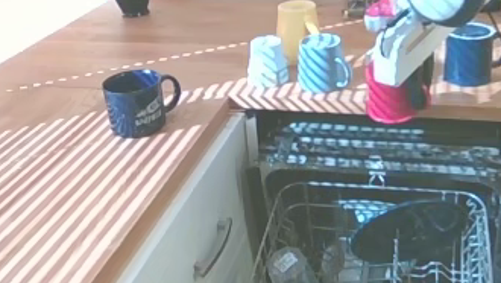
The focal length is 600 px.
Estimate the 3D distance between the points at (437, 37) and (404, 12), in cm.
10.0
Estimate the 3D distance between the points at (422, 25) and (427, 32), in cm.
3.2
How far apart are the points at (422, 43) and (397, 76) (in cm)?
7.1
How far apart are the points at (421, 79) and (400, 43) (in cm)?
12.5
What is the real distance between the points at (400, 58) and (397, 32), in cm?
3.6
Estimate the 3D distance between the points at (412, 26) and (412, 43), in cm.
2.8
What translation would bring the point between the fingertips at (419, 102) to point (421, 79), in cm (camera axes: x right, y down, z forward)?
-1.0, -3.6, -4.7
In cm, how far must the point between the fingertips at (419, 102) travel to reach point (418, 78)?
6.7
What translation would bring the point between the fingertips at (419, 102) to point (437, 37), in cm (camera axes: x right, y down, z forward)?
1.1, -9.9, -6.4
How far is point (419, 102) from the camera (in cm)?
94.5
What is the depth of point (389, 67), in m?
0.823
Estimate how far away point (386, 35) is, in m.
0.807
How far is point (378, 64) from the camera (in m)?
0.834
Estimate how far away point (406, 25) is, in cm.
82.9
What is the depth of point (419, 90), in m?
0.924
